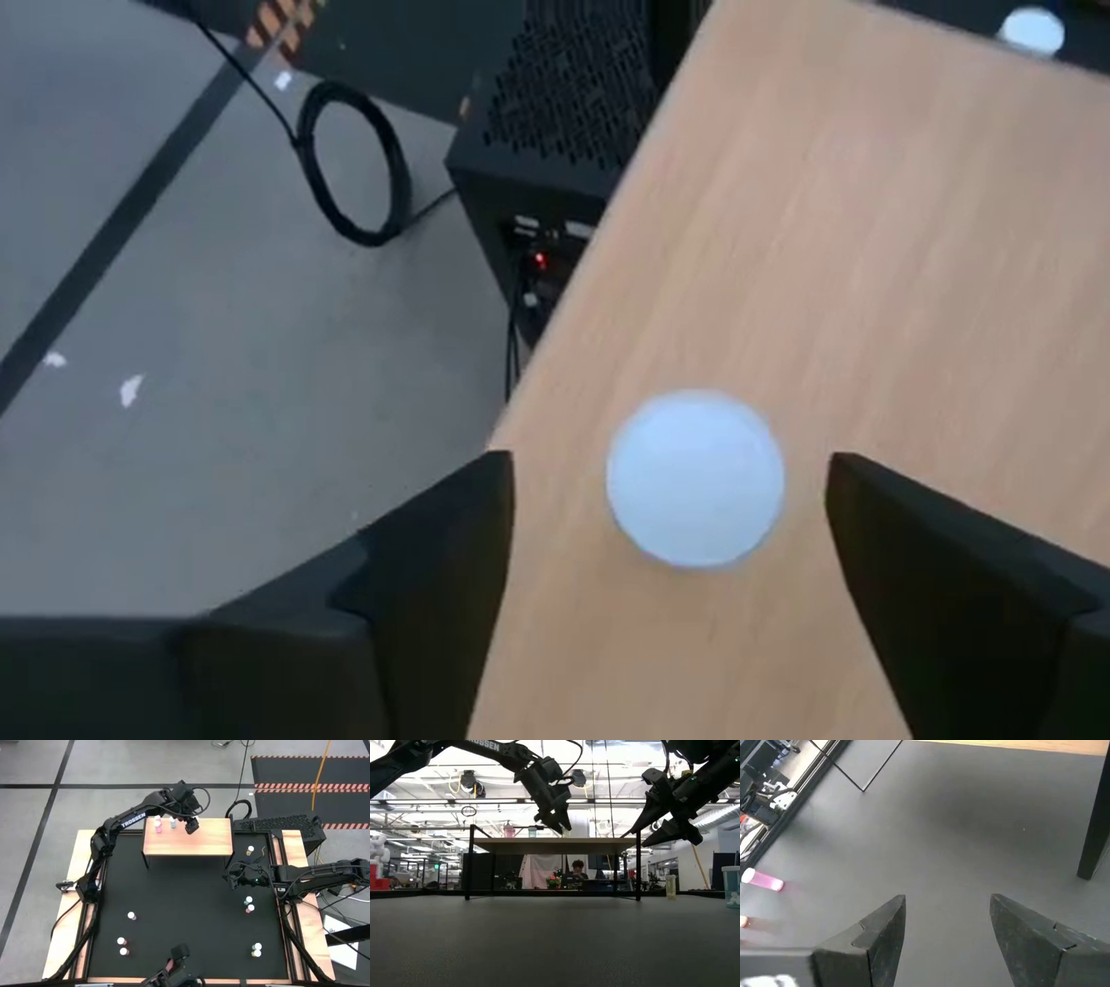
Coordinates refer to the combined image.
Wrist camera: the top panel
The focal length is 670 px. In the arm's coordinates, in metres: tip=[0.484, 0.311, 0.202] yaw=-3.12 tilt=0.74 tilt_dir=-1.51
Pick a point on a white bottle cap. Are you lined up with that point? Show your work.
White bottle cap: at (696, 477)
Where the gripper would land if lowered vertically: (670, 492)
Gap right in the image ≈ 0.002 m
Gap up in the image ≈ -0.001 m
Image right, in the arm's axes = (cos(yaw), sin(yaw)) = (cos(-3.12), sin(-3.12)) = (-1.000, -0.022)
Image up, in the arm's axes = (-sin(yaw), cos(yaw)) = (0.022, -1.000)
Move = gap right × image right + gap up × image up = 0.002 × (-1.000, -0.022) + (-0.001) × (0.022, -1.000) = (-0.002, 0.001) m
Target = tip + move = (0.484, 0.311) + (-0.002, 0.001) = (0.482, 0.312) m
Distance to move = √((-0.002)² + 0.001²) = 0.002 m
Lined up (within 0.02 m)? 0.002 < 0.02, so yes
